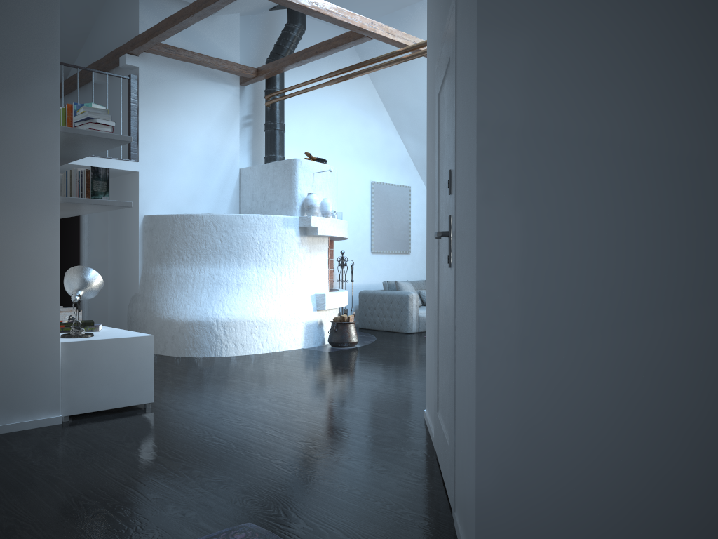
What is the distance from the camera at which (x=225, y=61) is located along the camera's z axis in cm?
791

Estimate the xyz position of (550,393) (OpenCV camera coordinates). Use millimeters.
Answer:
(520, 337, 1692)

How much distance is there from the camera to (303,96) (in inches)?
370

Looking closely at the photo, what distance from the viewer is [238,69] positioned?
26.4ft

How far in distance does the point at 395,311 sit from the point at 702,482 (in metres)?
7.89

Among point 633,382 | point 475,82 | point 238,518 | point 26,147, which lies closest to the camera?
point 633,382

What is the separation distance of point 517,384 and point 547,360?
0.39 ft

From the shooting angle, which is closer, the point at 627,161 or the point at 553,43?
the point at 627,161

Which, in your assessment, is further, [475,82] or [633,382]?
[475,82]

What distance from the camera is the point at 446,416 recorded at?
281 centimetres

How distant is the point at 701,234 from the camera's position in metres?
1.42

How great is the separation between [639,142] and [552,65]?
1.10 feet

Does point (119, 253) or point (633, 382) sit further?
point (119, 253)

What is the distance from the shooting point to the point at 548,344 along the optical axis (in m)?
1.70

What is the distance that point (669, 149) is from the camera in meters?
1.47

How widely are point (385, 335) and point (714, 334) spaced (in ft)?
25.0

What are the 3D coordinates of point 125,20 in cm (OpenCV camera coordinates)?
(-288, -307, 768)

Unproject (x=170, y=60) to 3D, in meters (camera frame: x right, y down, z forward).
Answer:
(-2.33, -2.58, 7.70)

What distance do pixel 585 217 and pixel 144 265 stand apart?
663 cm

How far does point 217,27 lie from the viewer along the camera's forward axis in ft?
26.8

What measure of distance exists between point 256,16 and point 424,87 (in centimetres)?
278

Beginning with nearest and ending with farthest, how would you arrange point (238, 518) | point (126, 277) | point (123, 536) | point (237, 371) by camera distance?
point (123, 536) < point (238, 518) < point (237, 371) < point (126, 277)

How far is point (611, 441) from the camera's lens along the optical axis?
5.15 ft
